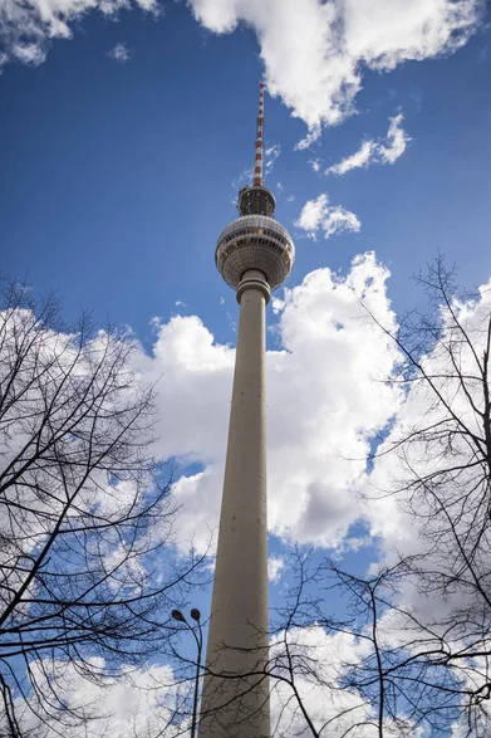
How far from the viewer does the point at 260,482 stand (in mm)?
25477

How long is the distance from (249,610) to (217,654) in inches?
81.1

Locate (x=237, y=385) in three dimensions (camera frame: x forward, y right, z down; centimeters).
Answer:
(3004, -44, 95)

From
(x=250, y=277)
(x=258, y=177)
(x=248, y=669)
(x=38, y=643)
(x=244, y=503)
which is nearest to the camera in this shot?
(x=38, y=643)

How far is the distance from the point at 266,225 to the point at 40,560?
3678 centimetres

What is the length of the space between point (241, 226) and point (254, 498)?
79.3 ft

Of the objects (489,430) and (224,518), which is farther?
(224,518)

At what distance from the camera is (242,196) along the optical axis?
149ft

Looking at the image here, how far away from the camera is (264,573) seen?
22.6 m

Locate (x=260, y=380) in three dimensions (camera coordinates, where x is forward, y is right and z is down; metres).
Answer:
(30.28, 0.90, 0.66)

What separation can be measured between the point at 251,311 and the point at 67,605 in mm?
29707

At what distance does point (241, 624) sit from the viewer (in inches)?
806

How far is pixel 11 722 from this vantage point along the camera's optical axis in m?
6.23

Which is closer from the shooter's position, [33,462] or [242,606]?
[33,462]

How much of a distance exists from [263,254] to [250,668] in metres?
29.3

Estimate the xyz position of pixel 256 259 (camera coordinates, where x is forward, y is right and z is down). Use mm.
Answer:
(39713, 889, -8593)

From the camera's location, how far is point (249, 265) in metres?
39.7

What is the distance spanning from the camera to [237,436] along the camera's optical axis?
89.6 feet

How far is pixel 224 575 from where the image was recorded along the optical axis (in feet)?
73.2

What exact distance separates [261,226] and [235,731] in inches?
1305

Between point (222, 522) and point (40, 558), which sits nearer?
point (40, 558)

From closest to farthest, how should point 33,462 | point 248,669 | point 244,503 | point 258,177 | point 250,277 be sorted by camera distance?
point 33,462 → point 248,669 → point 244,503 → point 250,277 → point 258,177

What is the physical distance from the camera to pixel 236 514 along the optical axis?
78.6 feet
